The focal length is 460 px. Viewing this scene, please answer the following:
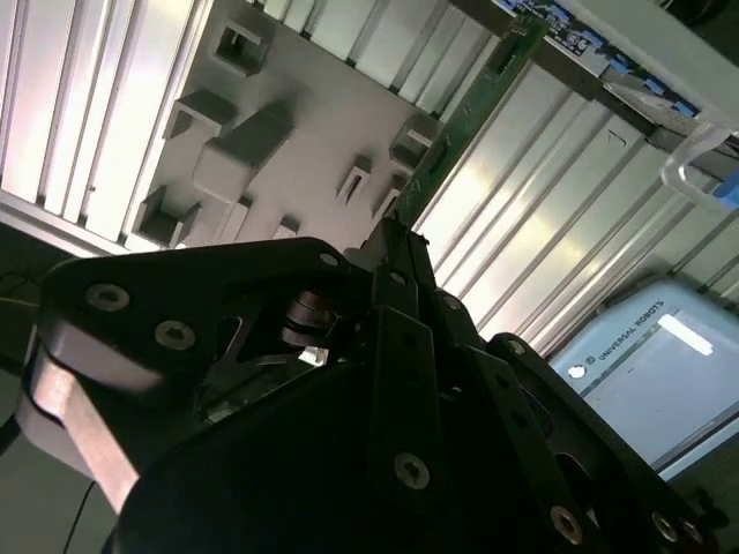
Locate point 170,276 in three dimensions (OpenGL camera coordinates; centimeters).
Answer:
(-3.7, -0.1, -8.5)

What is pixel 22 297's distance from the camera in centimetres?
149.2

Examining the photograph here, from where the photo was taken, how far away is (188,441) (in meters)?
0.062

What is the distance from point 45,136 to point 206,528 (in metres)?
0.461

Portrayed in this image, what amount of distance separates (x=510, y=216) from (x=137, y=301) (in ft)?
1.263

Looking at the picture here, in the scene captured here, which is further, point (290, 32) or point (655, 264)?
point (655, 264)

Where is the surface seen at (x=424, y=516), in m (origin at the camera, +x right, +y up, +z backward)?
(0.007, -0.032, -0.060)

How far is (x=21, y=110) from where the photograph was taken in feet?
1.272

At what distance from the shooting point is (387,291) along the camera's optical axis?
0.116 meters

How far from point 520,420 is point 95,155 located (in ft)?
1.449

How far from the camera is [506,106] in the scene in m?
0.368

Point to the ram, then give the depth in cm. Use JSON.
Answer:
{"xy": [468, 110], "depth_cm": 17.1}

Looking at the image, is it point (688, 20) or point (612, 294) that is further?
point (612, 294)

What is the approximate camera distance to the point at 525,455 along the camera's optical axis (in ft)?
0.251

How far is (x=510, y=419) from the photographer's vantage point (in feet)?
0.277

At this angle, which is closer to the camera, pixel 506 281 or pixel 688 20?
pixel 688 20

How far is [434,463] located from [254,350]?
2.12 inches

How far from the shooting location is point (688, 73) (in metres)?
0.197
